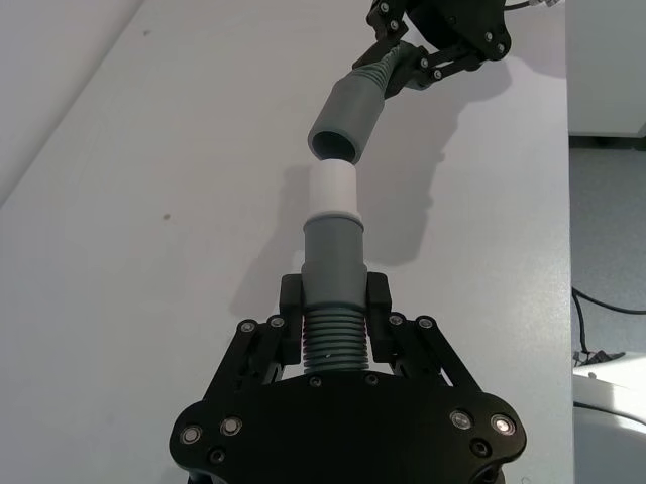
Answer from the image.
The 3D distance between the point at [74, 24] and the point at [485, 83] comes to 47.9 cm.
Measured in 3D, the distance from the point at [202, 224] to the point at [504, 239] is 25.3 cm.
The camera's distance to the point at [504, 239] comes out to 33.5 cm.
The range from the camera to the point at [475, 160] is 38.4 cm.
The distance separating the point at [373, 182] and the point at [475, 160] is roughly 10.7 cm.
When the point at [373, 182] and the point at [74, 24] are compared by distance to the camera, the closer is the point at [373, 182].
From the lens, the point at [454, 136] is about 40.0 cm away.
